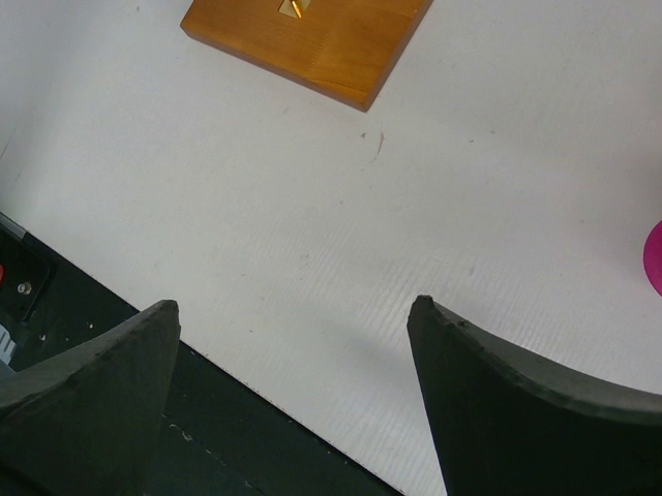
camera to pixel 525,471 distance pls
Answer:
3.0 inches
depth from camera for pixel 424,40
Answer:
15.1 inches
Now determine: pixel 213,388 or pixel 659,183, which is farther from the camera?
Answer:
pixel 213,388
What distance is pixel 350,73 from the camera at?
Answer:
14.7 inches
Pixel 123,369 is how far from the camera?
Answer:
3.8 inches
